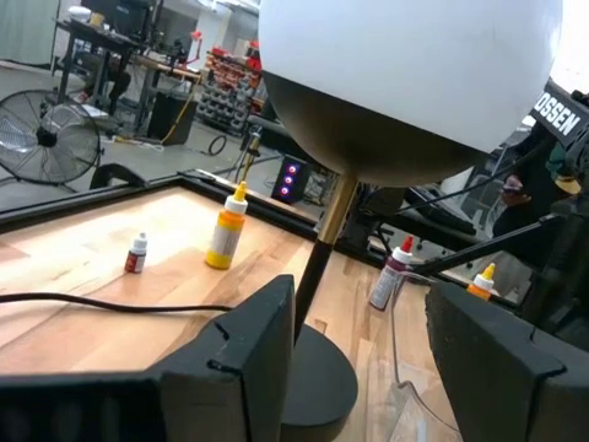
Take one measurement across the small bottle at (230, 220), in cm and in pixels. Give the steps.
Physical span ≈ 13.0 cm
Endpoints: (216, 268), (243, 182)
Apparent span = √((243 − 216)² + (268 − 182)²) = 90 px
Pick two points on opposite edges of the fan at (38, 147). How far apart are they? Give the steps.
Physical span ≈ 48.2 cm
Endpoints: (38, 183), (39, 89)
Apparent span = √((39 − 38)² + (183 − 89)²) = 94 px
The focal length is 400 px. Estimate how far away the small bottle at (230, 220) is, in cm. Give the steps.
Depth = focal length × physical span / apparent span = 400 × 13.0 / 90 = 57.8 cm
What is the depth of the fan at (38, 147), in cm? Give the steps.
Depth = focal length × physical span / apparent span = 400 × 48.2 / 94 = 205.1 cm
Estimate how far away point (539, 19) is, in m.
0.241
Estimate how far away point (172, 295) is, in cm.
47.1
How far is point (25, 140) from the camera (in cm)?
203.0
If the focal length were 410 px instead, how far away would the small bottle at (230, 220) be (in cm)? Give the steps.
Depth = focal length × physical span / apparent span = 410 × 13.0 / 90 = 59.2 cm
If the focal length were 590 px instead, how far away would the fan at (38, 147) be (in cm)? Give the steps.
Depth = focal length × physical span / apparent span = 590 × 48.2 / 94 = 302.5 cm
